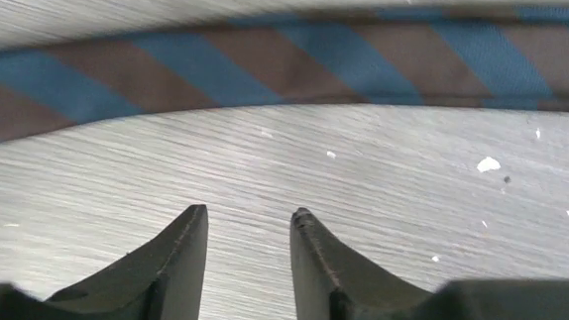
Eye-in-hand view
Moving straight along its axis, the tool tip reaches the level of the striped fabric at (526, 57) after 3 in.
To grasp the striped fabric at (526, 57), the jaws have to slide right.
